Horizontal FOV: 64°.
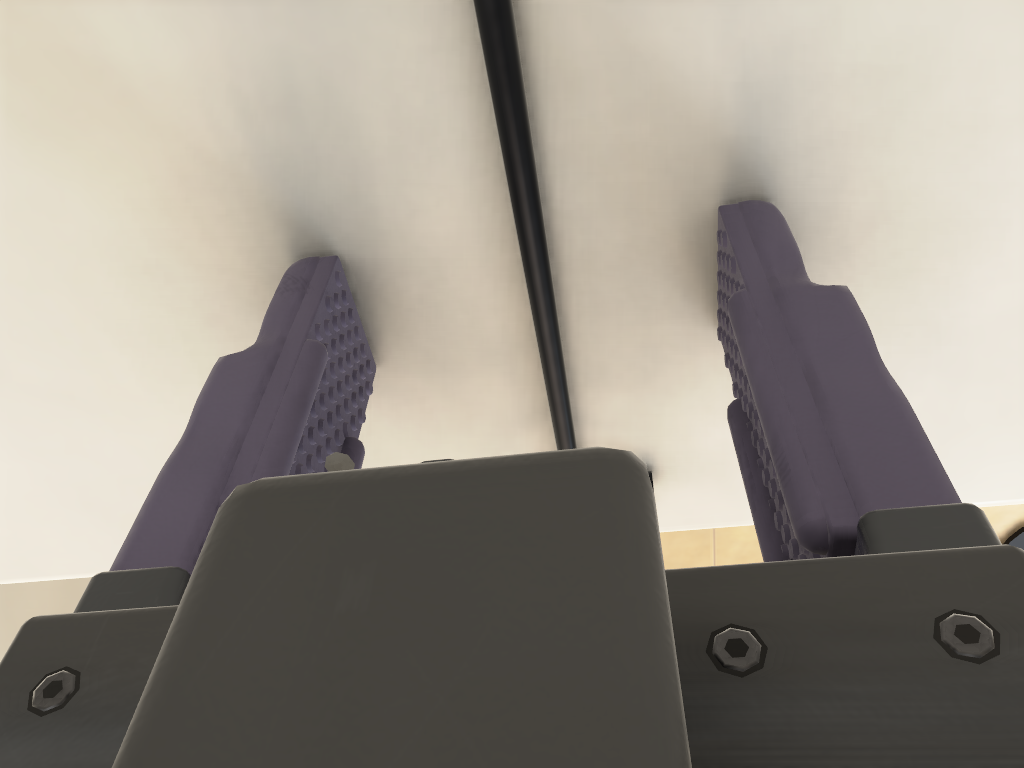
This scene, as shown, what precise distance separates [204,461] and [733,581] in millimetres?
73

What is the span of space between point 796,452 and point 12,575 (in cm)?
21.5

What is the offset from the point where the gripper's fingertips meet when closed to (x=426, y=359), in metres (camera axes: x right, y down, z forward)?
(-0.022, 0.013, 0.011)

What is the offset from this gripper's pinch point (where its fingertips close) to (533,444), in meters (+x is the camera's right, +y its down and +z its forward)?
(0.001, 0.031, 0.026)

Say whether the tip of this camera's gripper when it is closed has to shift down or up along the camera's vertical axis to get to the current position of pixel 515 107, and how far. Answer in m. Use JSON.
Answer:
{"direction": "up", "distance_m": 0.026}

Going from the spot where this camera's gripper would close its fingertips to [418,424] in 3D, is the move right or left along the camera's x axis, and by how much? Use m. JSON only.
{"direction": "left", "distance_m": 0.025}

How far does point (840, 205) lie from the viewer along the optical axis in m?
0.144

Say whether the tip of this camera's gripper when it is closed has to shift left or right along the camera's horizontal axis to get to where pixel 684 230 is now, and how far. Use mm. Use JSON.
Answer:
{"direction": "right", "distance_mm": 27}

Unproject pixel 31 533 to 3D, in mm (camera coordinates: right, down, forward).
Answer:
(-124, 38, 209)

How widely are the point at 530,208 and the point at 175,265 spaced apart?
7.0cm

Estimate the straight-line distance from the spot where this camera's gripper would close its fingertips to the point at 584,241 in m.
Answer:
0.015

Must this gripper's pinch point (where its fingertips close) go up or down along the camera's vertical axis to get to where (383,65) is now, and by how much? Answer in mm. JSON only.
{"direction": "up", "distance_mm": 34}

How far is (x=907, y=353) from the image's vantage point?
0.163 m

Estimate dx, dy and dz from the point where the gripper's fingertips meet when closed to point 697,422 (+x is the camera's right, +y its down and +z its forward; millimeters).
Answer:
(36, 26, 20)

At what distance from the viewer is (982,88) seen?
13.0 centimetres

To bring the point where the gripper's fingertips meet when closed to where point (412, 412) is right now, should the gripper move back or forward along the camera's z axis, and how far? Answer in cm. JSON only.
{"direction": "forward", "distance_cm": 2.1}

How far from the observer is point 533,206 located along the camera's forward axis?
0.459ft

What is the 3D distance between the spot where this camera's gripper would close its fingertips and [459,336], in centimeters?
1.8

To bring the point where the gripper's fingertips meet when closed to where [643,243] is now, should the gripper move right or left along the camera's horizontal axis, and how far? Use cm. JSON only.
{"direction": "right", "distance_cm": 2.0}

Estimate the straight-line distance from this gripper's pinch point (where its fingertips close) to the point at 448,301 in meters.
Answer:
0.017
